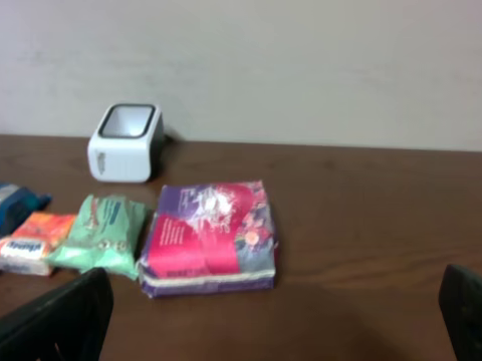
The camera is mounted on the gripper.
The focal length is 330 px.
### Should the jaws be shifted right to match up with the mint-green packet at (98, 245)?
nope

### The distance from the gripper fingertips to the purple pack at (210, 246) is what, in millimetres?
roughly 203 mm

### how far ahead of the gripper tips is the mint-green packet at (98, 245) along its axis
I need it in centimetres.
roughly 18.5 cm

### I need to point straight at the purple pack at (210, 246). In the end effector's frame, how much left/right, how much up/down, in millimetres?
55 mm left, 103 mm down

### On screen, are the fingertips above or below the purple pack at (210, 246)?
below

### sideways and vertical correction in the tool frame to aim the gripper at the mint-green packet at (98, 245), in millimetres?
167 mm left, 116 mm down

